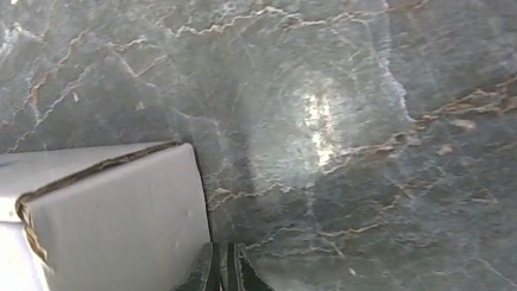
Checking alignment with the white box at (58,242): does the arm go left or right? Left
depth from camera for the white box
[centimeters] About 10.8 cm
